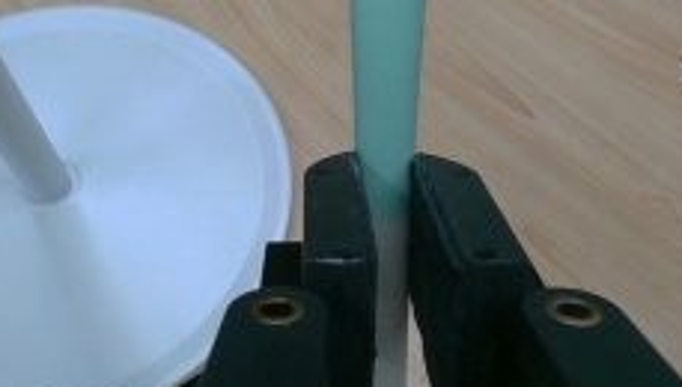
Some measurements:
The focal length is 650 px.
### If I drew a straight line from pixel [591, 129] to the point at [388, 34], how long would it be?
267 mm

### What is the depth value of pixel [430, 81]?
331 mm

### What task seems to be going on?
Gripping and moving a stick-like object

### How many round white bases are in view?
There is one round white base.

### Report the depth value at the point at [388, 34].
85 mm

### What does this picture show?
A black gripper holds a thin stick that is green at the top and pale lower down, beside a round white base with an upright post on a wooden surface.

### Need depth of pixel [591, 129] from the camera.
324 mm

